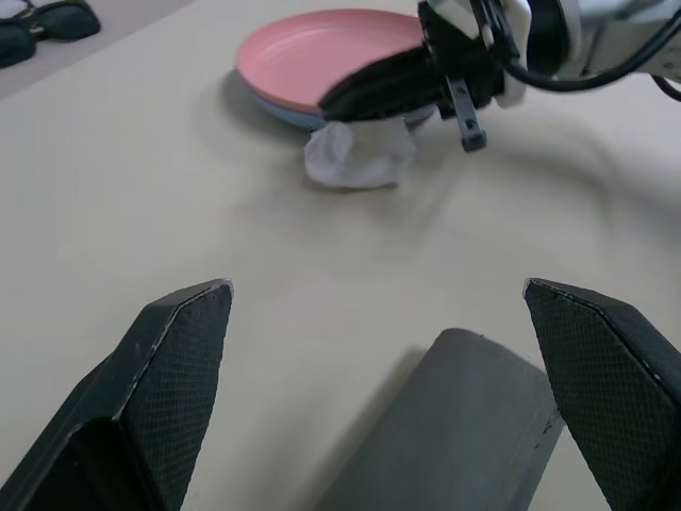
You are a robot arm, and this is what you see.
> What is the depth value of the spot at pixel <487, 28>? Measure in cm. Leave out the unit.
20.2
> How far is the spot at pixel <424, 402> away from the light blue plate at <279, 112>? Measure in cm. Leave out the unit.
24.9
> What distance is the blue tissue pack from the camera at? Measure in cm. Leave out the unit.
blue tissue pack not visible
> Estimate the camera's range to the spot at pixel <590, 365>. Measure in cm. Leave out the unit.
7.6
